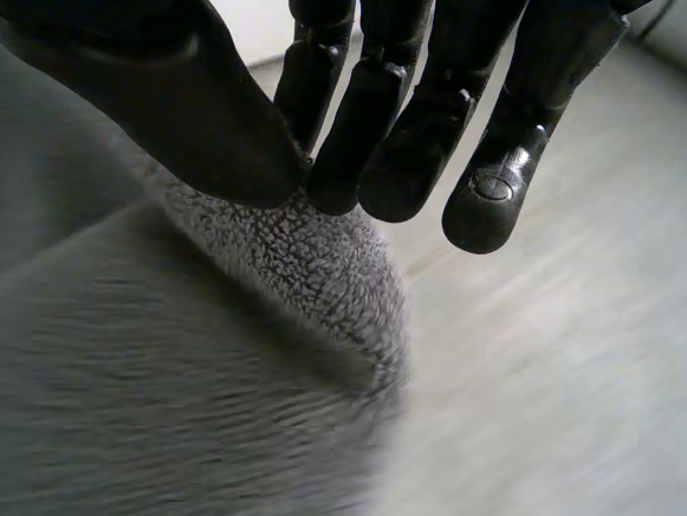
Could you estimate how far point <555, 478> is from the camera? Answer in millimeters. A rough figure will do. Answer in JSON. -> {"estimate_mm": 575}
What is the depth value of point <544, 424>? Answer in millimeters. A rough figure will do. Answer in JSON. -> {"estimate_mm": 613}
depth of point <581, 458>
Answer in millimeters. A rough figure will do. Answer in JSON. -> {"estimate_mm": 593}
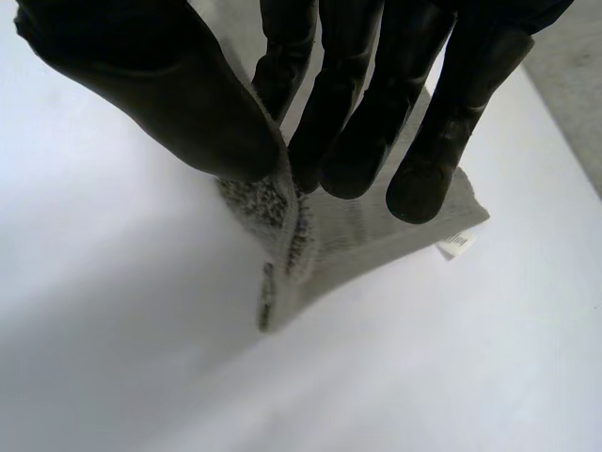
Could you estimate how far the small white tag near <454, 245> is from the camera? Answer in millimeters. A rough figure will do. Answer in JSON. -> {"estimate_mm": 380}
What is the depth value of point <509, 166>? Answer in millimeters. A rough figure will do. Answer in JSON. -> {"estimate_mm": 490}
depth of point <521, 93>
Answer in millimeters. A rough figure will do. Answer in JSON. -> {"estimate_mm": 592}
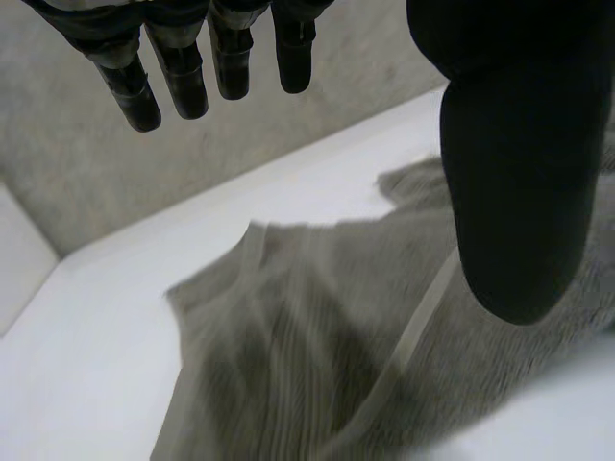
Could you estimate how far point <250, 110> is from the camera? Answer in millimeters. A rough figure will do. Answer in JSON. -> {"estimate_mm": 760}
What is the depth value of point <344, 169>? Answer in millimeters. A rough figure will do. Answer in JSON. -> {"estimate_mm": 599}
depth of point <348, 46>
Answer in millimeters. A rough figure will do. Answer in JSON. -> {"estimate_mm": 776}
